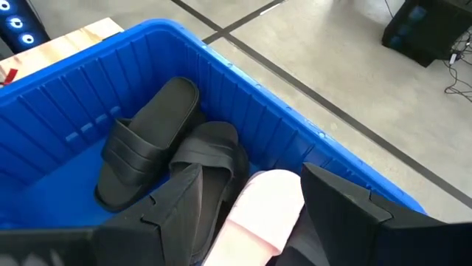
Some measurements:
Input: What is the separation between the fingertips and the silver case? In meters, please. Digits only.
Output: not visible
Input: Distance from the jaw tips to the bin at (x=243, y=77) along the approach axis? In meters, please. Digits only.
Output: 0.312
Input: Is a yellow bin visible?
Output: no
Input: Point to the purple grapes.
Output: not found
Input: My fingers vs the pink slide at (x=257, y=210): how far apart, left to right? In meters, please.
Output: 0.025 to the right
